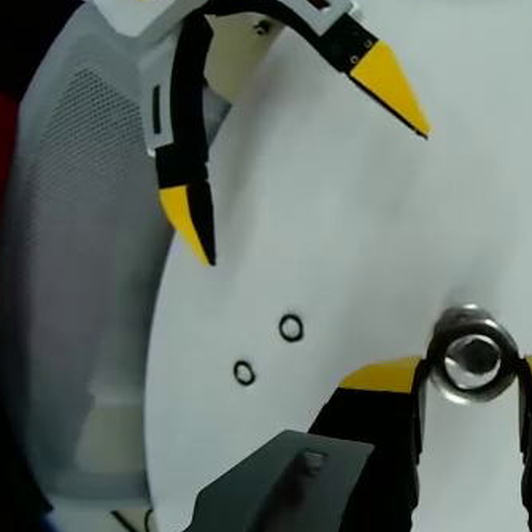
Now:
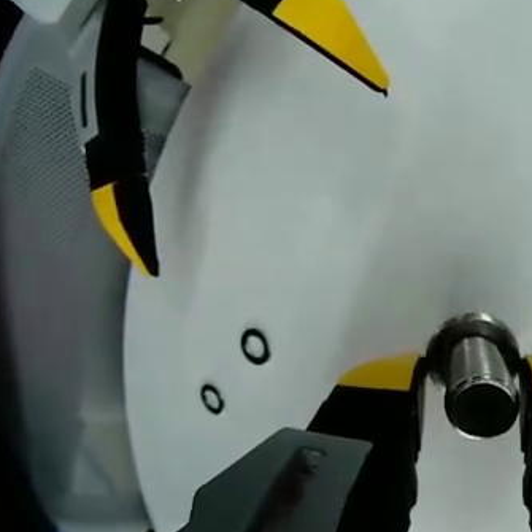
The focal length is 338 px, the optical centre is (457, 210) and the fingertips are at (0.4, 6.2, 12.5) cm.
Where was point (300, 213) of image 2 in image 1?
[337, 221]
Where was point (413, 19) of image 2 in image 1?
[432, 72]
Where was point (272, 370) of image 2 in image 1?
[304, 348]
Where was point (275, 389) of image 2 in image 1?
[305, 364]
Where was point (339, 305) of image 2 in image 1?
[364, 297]
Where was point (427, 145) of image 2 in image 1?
[442, 172]
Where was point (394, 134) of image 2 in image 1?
[416, 160]
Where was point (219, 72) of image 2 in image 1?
[262, 92]
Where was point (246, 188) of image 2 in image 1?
[291, 197]
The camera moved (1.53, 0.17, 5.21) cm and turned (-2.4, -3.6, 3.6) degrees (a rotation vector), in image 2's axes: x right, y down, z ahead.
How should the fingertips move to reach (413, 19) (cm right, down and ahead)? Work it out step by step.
In image 1: (432, 72)
Lens distortion: too large to triangulate
Depth ≈ 16.6 cm
Right of the camera ≈ -2.4 cm
Down from the camera ≈ -10.7 cm
Offset = (right, down, depth) - fingertips = (-2.4, -10.7, 16.6) - (0.4, 6.2, 12.5) = (-2.8, -16.9, 4.1) cm
Between the fingers? no
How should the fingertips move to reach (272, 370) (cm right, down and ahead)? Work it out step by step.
In image 1: (304, 348)
Lens distortion: too large to triangulate
Depth ≈ 13.5 cm
Right of the camera ≈ -9.1 cm
Down from the camera ≈ 7.9 cm
Offset = (right, down, depth) - fingertips = (-9.1, 7.9, 13.5) - (0.4, 6.2, 12.5) = (-9.5, 1.7, 1.0) cm
Between the fingers? no
